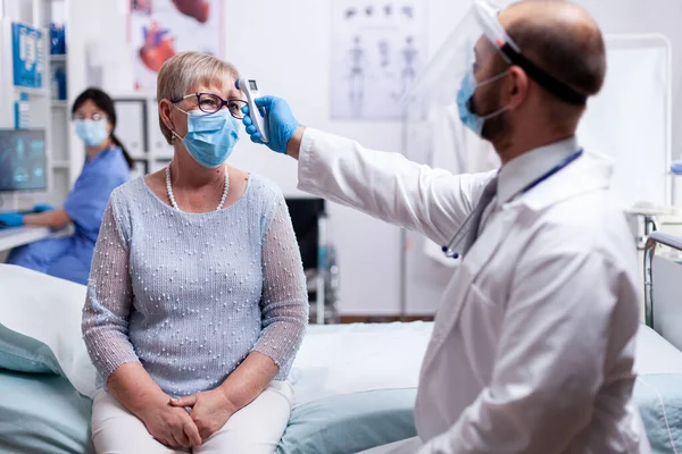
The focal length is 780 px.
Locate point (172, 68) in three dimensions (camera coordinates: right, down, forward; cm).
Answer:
(-37, -35, 173)

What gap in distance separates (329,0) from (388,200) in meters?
3.43

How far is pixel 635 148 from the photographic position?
386cm

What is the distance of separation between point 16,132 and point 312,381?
248 centimetres

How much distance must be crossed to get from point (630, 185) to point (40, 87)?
3.04m

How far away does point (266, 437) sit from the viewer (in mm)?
1505

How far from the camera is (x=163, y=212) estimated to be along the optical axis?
5.44ft

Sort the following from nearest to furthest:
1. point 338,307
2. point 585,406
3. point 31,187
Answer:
point 585,406 → point 31,187 → point 338,307

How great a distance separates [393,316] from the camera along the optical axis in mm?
4965

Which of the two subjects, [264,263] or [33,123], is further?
[33,123]

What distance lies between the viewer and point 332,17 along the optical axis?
4750 mm

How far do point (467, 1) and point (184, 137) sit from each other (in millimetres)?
3373

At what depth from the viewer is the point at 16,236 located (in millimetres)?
3234

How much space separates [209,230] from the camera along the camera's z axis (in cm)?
165

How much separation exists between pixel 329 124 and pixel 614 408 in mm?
3855

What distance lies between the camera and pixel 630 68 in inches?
150

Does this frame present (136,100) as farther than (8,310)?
Yes

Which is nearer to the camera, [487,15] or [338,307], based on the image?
[487,15]

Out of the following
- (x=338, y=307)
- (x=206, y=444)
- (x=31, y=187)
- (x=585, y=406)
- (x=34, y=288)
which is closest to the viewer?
(x=585, y=406)

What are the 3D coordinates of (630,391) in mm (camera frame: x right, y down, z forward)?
(408, 231, 1104)

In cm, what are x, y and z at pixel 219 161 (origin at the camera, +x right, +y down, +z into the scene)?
(-27, -14, 174)

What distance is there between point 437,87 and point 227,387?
818 millimetres

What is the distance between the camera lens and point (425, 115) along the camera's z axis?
15.1ft
